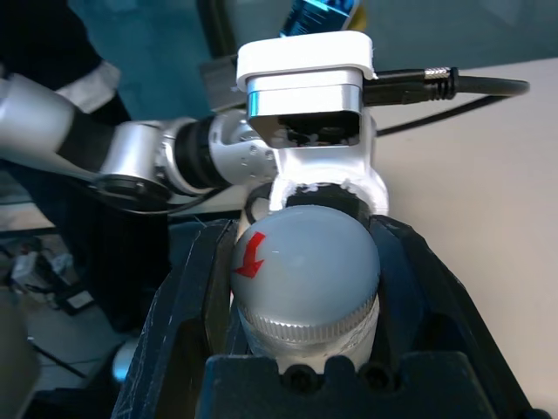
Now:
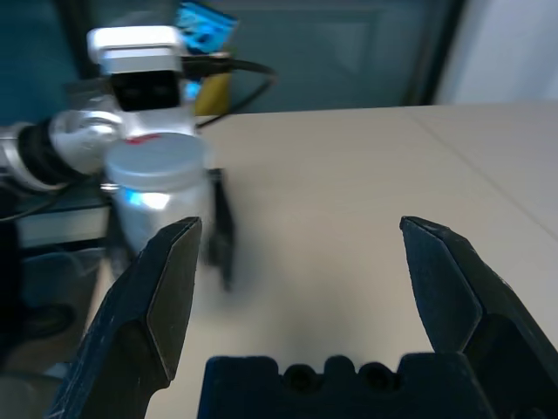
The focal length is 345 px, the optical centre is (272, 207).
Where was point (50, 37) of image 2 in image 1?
[194, 19]
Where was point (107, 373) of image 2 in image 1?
on the gripper
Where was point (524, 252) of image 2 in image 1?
out of view
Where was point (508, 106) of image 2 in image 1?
out of view
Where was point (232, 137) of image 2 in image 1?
[381, 118]
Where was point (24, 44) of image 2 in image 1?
[174, 29]
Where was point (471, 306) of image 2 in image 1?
on the gripper
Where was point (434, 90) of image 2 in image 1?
out of view
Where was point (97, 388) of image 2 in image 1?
on the gripper
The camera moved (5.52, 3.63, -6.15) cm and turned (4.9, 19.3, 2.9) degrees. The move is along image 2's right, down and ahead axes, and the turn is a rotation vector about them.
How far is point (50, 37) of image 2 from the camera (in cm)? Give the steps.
Same point in image 1: (194, 19)
Lens distortion: small
Without the rotation = (194, 19) rotated by (-4.9, -19.3, -2.9) degrees = (53, 39)
Shift in x = 53 - 50 = 3 px, too small to triangulate
Estimated depth: about 118.5 cm
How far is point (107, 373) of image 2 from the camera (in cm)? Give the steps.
Same point in image 1: it moves with the camera, so can't triangulate
Estimated depth: about 6.7 cm
